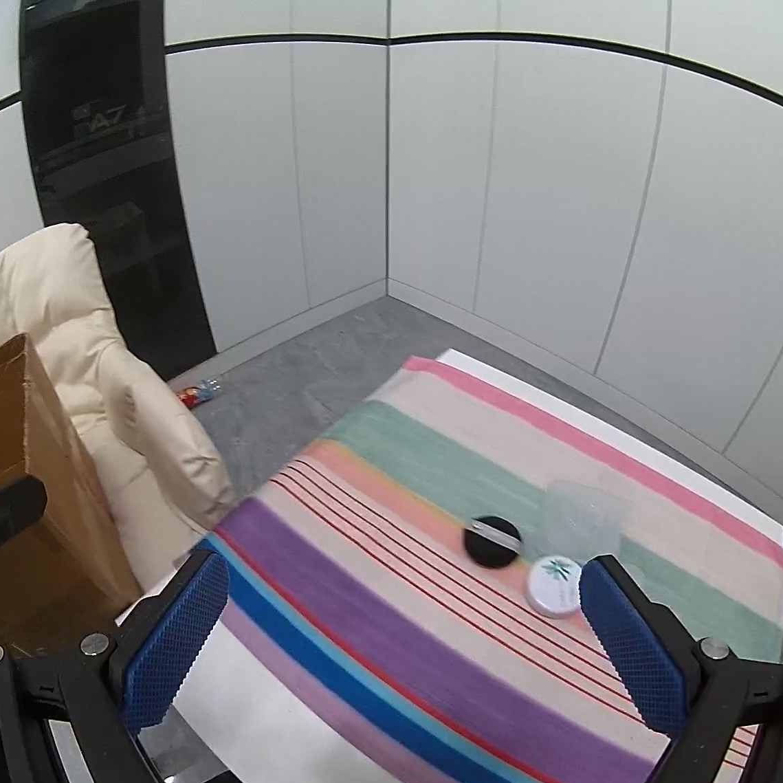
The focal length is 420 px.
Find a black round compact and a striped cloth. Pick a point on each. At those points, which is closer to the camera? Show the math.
Black round compact: at (493, 541), depth ≈ 36.6 cm
Striped cloth: at (401, 619), depth ≈ 32.8 cm
Depths: 32.8 < 36.6
Closer to the camera: striped cloth
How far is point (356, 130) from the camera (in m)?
1.12
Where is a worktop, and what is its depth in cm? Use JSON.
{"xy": [331, 748], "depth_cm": 24.9}
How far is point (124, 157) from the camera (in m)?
0.70
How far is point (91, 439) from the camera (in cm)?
51.4
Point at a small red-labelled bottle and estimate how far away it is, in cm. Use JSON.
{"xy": [200, 391], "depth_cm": 118.2}
